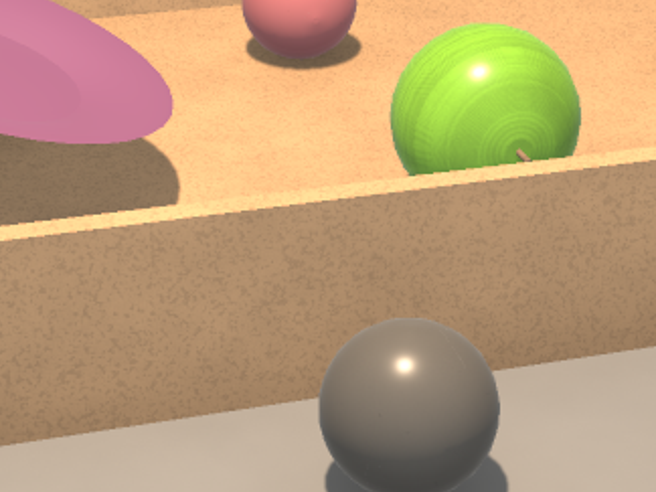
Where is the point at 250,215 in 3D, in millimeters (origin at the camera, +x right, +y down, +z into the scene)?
(-25, -10, 620)

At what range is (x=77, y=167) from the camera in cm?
82.2

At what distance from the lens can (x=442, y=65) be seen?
0.748 m

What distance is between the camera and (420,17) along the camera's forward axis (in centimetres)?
99.5

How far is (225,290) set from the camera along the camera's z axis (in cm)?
63.0

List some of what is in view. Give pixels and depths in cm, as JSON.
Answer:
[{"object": "ball", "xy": [410, 410], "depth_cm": 57.1}]

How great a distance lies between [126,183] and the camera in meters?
0.807

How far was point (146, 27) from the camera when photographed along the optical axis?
3.208 ft

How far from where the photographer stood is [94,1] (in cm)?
98.5

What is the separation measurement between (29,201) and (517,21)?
1.036 feet

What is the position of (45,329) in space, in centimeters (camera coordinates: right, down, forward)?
(-9.1, 2.7, 61.6)

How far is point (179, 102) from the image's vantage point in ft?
2.914
